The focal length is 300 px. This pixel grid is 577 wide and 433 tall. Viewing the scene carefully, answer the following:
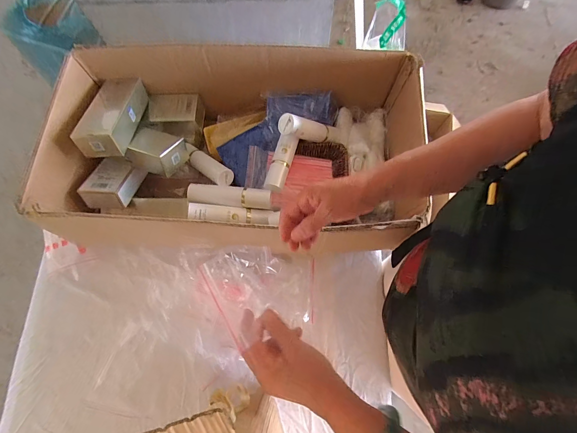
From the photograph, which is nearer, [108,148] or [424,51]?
[108,148]

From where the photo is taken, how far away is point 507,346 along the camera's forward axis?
7.44 inches

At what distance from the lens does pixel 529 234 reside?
19.4 cm

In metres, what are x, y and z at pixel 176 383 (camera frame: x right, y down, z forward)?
(-0.231, 0.343, 0.612)

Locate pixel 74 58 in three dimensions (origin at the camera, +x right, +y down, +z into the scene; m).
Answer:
(-0.427, -0.315, 0.594)

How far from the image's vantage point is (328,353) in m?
0.616

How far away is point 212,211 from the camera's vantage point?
58.4 centimetres

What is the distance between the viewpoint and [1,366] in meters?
1.288

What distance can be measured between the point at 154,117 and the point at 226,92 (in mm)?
176

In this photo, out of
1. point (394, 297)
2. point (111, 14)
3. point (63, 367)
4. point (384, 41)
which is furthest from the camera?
point (384, 41)

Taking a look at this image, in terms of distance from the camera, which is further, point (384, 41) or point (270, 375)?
point (384, 41)

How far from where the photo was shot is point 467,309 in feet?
0.709

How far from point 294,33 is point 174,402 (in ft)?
2.947

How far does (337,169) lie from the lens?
0.664m

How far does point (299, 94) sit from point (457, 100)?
1.247 m

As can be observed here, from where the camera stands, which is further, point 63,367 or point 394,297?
point 63,367

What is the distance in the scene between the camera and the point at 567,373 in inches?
6.33

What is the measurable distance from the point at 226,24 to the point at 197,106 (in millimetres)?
238

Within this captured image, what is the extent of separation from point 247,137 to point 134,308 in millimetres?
450

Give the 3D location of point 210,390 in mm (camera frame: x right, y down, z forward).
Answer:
(-158, 353, 605)

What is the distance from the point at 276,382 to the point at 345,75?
577 millimetres

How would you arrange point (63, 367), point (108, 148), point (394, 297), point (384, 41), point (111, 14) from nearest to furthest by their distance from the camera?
1. point (394, 297)
2. point (108, 148)
3. point (63, 367)
4. point (111, 14)
5. point (384, 41)

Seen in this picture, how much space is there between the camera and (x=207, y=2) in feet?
2.278
